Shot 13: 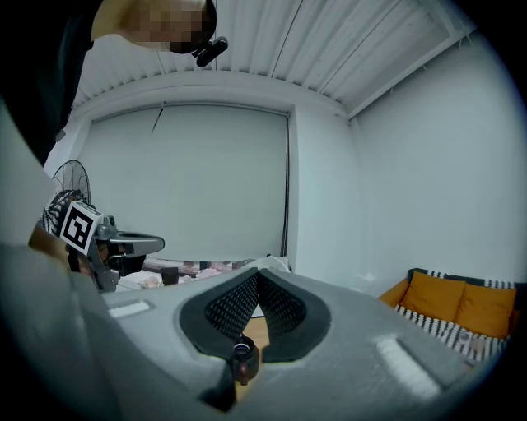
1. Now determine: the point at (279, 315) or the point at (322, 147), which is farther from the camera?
The point at (322, 147), it's more distant.
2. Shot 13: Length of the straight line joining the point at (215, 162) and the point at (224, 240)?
About 0.88 meters apart.
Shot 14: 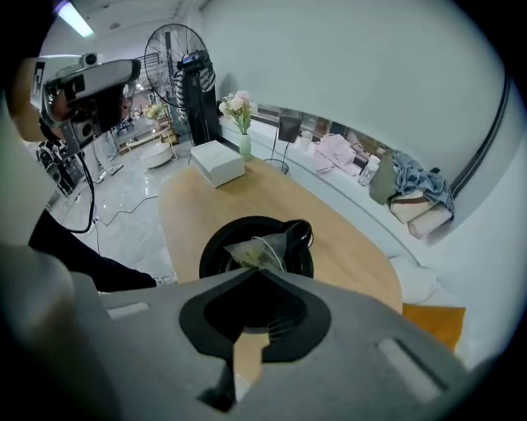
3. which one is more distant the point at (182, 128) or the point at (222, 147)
The point at (182, 128) lies farther out.
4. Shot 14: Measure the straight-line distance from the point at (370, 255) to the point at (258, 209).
Approximately 0.39 meters.
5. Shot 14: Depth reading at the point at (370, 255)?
Depth: 0.29 meters.
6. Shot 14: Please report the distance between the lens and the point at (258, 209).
Depth: 0.39 meters.
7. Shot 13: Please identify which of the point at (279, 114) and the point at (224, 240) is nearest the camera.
the point at (224, 240)
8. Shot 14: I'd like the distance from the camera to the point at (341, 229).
Around 0.35 meters.
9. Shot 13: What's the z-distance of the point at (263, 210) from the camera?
Maybe 1.41 meters.
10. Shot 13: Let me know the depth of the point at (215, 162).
About 1.31 meters from the camera.
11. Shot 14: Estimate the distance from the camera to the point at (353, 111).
It's about 0.59 meters away.
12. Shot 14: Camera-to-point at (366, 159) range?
Its depth is about 0.77 meters.
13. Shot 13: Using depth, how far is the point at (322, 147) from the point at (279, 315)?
roughly 1.70 meters
